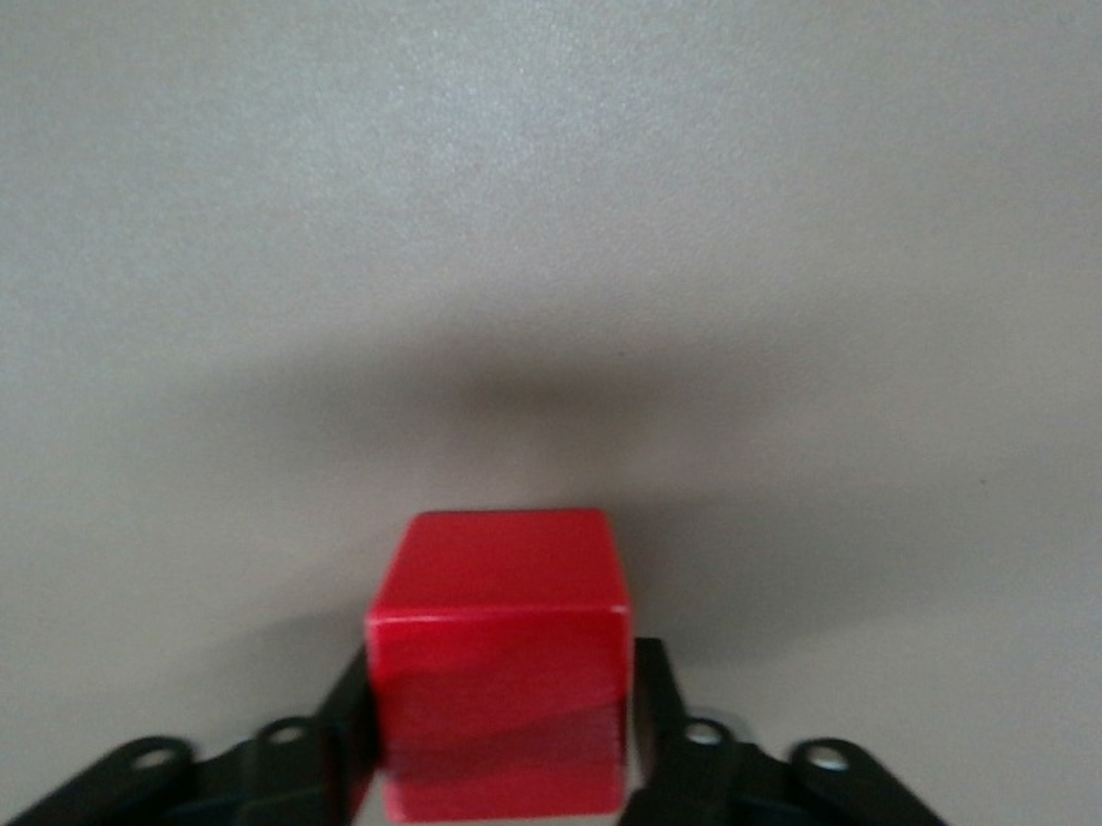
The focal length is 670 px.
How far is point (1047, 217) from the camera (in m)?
0.15
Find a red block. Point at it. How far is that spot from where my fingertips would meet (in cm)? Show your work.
Where the fingertips would meet: pixel (514, 672), depth ≈ 16.4 cm
Red block: pixel (500, 620), depth ≈ 12.5 cm
Ahead = object depth − fingertip depth = 12.5 − 16.4 = -3.9 cm
Right of the fingertips ≈ 0.0 cm
Down from the fingertips ≈ -2.5 cm
Total distance = √(ahead² + right² + down²) = √((-3.9)² + 0.0² + (-2.5)²) = 4.6 cm
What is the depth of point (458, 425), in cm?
15.3
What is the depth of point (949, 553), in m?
0.17
